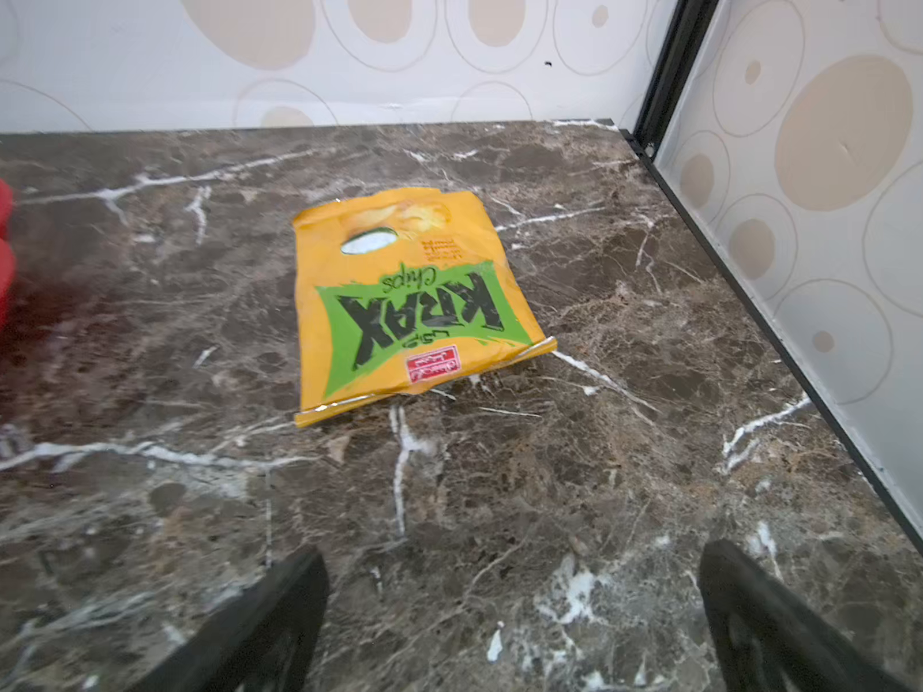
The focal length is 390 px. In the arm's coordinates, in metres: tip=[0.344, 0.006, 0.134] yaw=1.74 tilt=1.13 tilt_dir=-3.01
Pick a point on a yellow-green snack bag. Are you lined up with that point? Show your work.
Yellow-green snack bag: pixel (410, 300)
Going straight down, the gripper lands at: (493, 617)
Offset right in the picture ≈ -0.065 m
Offset up in the picture ≈ 0.165 m
Picture right, in the arm's axes = (cos(yaw), sin(yaw)) = (cos(1.74), sin(1.74)) = (-0.168, 0.986)
Picture up, in the arm's axes = (-sin(yaw), cos(yaw)) = (-0.986, -0.168)
Move = offset right × picture right + offset up × picture up = -0.065 × (-0.168, 0.986) + 0.165 × (-0.986, -0.168) = (-0.152, -0.092) m
Goal = tip + move = (0.344, 0.006) + (-0.152, -0.092) = (0.192, -0.086) m
Length of the move = √((-0.152)² + (-0.092)²) = 0.178 m
Lined up (within 0.02 m)? 0.178 ≥ 0.02, so no
